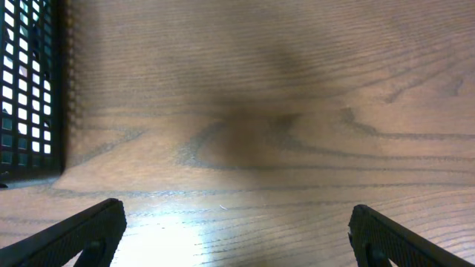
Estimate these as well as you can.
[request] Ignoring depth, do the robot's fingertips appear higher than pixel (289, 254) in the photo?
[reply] Yes.
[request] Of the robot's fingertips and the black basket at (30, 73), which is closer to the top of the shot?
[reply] The black basket at (30, 73).
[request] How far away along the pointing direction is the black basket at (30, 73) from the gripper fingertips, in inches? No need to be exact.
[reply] 5 inches.
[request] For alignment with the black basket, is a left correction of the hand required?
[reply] Yes.
